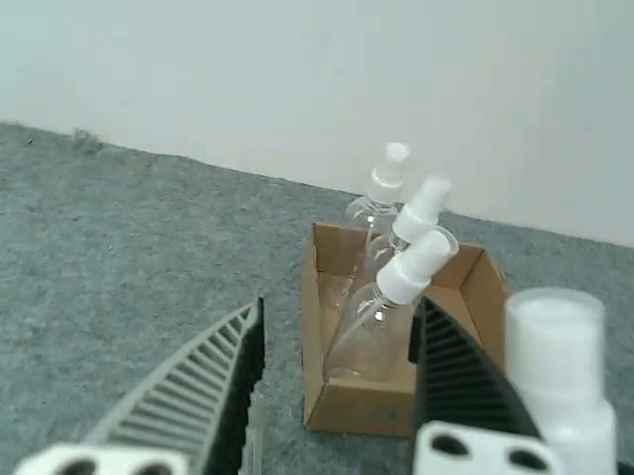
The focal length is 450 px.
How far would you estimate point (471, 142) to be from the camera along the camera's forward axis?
20.15 inches

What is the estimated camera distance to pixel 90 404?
1.019ft

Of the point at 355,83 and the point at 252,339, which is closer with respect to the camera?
the point at 252,339

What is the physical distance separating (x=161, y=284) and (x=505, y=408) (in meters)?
0.362

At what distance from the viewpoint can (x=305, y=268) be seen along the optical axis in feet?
1.412

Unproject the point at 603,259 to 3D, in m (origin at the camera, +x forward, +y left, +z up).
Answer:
(0.561, -0.360, -0.017)

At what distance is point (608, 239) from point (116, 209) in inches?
23.68

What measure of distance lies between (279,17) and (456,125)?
0.221 meters

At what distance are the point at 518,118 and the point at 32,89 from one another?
1.786 ft

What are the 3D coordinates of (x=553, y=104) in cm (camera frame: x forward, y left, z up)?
(48.1, -25.4, 15.2)

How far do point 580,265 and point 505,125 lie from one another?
0.199 metres

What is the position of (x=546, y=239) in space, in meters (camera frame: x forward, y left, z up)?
(0.576, -0.295, 0.008)

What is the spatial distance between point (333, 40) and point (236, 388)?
1.424 feet

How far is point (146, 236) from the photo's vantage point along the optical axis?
441 millimetres

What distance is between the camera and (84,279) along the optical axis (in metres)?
0.388

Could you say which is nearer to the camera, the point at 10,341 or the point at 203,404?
the point at 203,404

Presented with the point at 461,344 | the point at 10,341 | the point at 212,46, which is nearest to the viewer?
the point at 461,344

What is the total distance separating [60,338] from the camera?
343 mm

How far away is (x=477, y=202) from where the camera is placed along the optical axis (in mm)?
562

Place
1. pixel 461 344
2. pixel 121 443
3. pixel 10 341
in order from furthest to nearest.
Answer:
pixel 10 341
pixel 461 344
pixel 121 443

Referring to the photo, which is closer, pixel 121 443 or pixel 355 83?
pixel 121 443

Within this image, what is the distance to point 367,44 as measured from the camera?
1.499ft

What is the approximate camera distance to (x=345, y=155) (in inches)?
20.90
